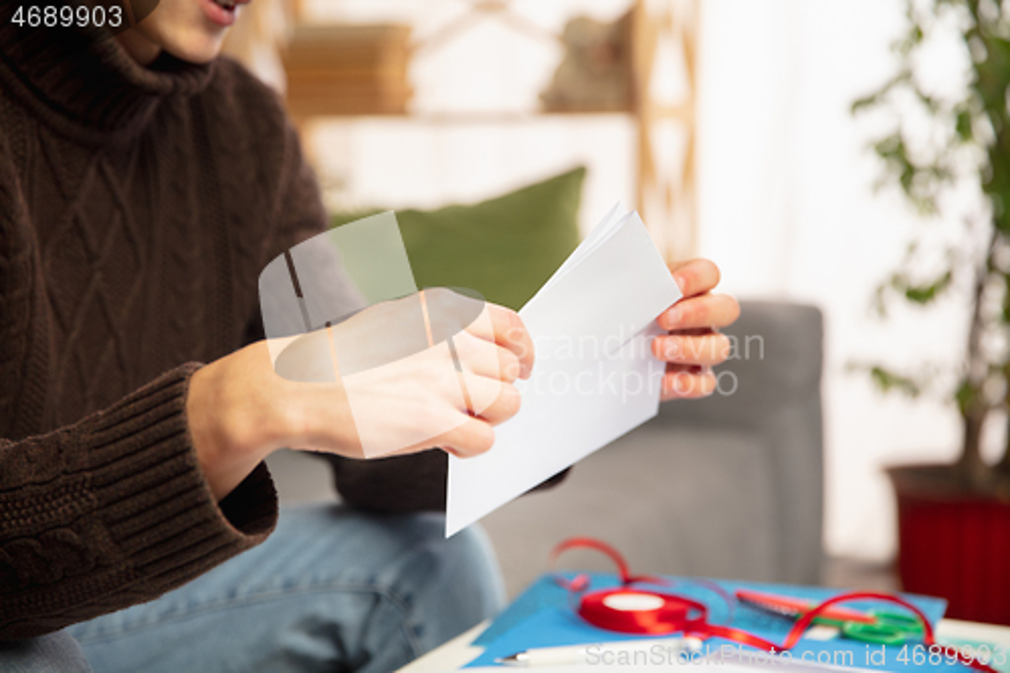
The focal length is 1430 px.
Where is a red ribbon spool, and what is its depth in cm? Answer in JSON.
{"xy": [641, 611], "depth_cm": 83.8}
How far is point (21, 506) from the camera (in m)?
0.769
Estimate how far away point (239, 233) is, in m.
1.108
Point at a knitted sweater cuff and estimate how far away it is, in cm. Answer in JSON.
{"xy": [168, 490], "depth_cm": 74.9}
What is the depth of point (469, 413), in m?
0.749
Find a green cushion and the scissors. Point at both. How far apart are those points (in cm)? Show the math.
Green cushion: pixel (493, 239), depth ≈ 166.5 cm
Scissors: pixel (843, 619), depth ≈ 84.4 cm
Gap across the image ≈ 35.1 cm
Depth gap = 166.5 - 84.4 = 82.1 cm
Straight-line distance = √(gap across the image² + depth gap²) = √(35.1² + 82.1²) = 89.3 cm
